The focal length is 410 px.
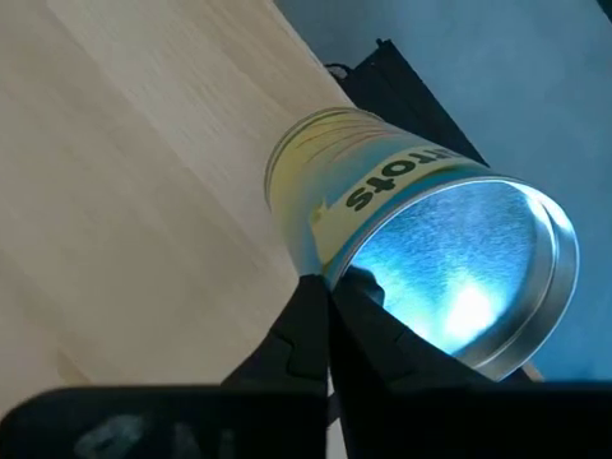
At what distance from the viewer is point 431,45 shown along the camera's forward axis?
4.153 ft

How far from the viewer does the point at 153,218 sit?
201 millimetres

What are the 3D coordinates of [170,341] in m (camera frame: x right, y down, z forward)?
(-0.070, 0.057, 0.207)

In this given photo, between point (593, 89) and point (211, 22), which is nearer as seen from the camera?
point (211, 22)

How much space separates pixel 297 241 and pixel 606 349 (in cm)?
173.8

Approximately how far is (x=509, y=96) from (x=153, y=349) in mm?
1416

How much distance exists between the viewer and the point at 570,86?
1.369m

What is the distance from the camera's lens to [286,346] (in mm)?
67

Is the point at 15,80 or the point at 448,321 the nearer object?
the point at 448,321

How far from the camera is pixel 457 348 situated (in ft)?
0.465

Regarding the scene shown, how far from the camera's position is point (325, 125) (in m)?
0.161

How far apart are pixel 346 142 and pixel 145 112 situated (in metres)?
0.113

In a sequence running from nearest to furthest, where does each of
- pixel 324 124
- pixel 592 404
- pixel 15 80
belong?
1. pixel 592 404
2. pixel 324 124
3. pixel 15 80

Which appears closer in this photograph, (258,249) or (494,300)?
(494,300)

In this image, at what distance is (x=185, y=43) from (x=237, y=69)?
0.093ft

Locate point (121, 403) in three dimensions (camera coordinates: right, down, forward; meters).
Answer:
(-0.015, 0.014, 0.032)

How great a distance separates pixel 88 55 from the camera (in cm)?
19.1

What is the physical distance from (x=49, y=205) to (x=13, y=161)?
0.027 m

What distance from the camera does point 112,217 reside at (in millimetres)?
197

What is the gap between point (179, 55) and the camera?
0.199 metres

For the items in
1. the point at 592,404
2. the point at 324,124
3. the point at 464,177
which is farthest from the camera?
the point at 324,124

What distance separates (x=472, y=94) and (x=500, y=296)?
1.322 metres

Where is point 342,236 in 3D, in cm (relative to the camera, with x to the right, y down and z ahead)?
(0.9, 0.2, 10.5)
